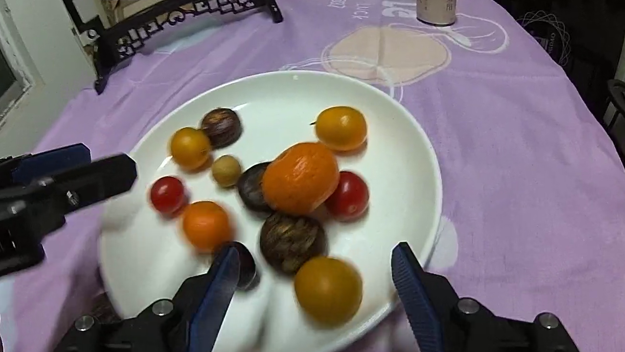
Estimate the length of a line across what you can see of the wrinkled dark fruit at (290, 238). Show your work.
Real size ≈ 3.8 cm
Endpoints: (264, 258), (316, 219)
Apparent size = √((316 − 264)² + (258 − 219)²) = 65 px
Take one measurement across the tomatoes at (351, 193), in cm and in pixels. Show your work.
Real size ≈ 3.0 cm
Endpoints: (338, 220), (360, 176)
Apparent size = √((360 − 338)² + (220 − 176)²) = 49 px
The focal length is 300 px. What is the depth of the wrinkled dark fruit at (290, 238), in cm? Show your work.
Depth = focal length × real size ÷ apparent size = 300 × 3.8 ÷ 65 = 17.5 cm
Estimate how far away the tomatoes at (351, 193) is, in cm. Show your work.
Depth = focal length × real size ÷ apparent size = 300 × 3.0 ÷ 49 = 18.4 cm
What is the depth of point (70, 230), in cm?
22.4
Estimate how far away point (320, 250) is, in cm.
16.6
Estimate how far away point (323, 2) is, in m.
0.50
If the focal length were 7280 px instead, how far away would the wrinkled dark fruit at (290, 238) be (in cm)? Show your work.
Depth = focal length × real size ÷ apparent size = 7280 × 3.8 ÷ 65 = 425.6 cm
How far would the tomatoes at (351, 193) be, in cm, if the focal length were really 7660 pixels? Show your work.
Depth = focal length × real size ÷ apparent size = 7660 × 3.0 ÷ 49 = 469.0 cm
